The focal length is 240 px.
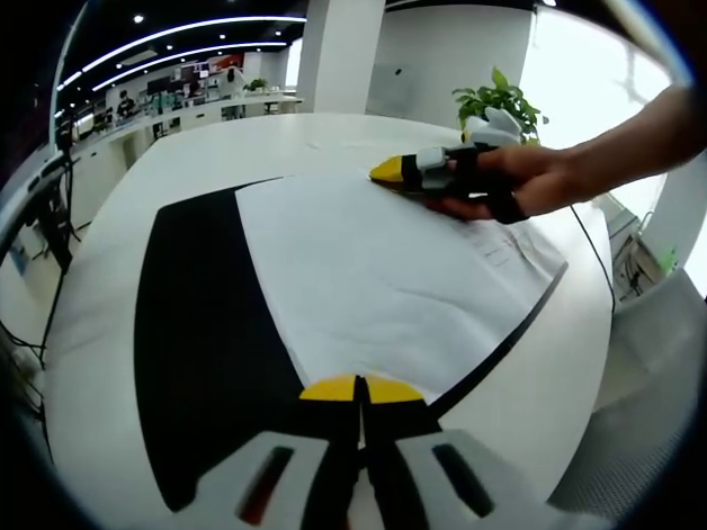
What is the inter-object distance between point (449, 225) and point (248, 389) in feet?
0.80

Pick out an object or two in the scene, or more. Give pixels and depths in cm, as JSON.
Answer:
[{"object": "potted green plant", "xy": [499, 102], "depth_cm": 61.5}]

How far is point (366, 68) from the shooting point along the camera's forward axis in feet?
7.14

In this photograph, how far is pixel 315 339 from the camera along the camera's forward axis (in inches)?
5.36

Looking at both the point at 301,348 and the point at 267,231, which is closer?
the point at 301,348

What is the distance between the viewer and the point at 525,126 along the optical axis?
559 mm

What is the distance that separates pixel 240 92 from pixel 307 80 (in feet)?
2.89

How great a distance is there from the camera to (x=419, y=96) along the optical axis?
7.893 ft

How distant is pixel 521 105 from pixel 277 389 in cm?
106.8

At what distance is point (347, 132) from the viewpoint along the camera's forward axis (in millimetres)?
597

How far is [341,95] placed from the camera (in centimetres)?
232.9

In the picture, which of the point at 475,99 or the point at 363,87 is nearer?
the point at 475,99

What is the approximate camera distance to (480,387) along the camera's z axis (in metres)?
0.12

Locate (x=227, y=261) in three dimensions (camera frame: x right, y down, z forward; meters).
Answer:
(-0.103, -0.003, 0.176)

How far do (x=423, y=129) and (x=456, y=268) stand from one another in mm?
972

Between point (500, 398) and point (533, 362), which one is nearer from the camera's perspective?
point (500, 398)

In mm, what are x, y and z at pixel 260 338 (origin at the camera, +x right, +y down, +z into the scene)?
(-57, 45, 133)

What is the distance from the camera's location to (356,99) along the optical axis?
247.0cm
